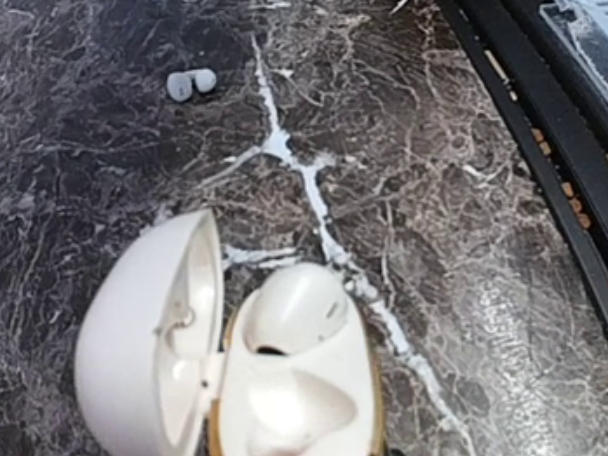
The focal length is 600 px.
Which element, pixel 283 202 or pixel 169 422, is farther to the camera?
pixel 283 202

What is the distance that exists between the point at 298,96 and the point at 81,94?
5.33 inches

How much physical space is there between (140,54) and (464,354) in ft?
0.879

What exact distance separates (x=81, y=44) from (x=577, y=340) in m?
0.351

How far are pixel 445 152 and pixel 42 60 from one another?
277 mm

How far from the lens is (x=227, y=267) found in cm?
24.6

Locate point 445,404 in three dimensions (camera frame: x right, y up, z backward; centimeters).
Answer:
(4.8, -6.1, -19.7)

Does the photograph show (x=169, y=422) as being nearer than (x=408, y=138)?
Yes

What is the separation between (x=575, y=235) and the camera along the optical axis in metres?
0.232

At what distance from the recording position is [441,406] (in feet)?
0.646

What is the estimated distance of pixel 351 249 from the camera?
0.800 feet

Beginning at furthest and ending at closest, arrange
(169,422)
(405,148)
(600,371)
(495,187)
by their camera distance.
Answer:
(405,148), (495,187), (600,371), (169,422)

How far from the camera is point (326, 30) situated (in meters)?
0.345

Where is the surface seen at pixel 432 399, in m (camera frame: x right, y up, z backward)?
(0.044, -0.060, -0.199)

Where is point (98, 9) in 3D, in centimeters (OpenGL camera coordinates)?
(-15.4, 16.1, -40.6)

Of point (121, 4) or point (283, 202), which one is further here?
point (121, 4)

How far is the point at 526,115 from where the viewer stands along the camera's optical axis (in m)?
0.290

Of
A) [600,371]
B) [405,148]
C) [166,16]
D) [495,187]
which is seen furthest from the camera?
[166,16]

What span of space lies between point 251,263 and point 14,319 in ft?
0.356

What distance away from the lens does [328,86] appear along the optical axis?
0.312 metres

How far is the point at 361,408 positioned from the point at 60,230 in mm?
230

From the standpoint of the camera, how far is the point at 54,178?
294mm

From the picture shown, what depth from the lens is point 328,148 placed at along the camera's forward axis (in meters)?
0.282
